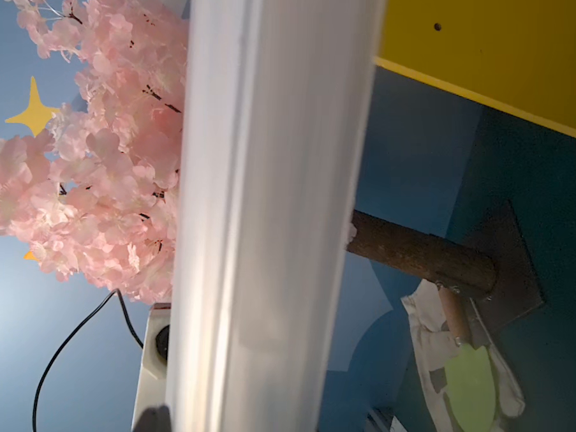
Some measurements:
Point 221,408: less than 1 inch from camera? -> no
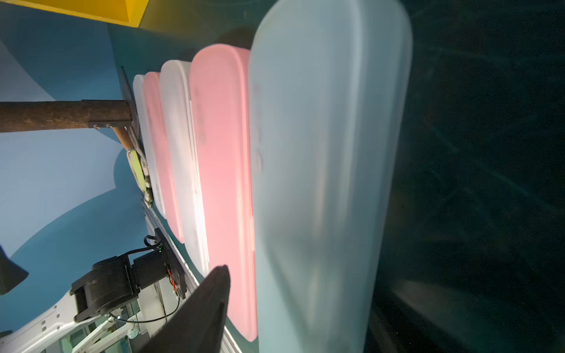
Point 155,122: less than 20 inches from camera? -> yes
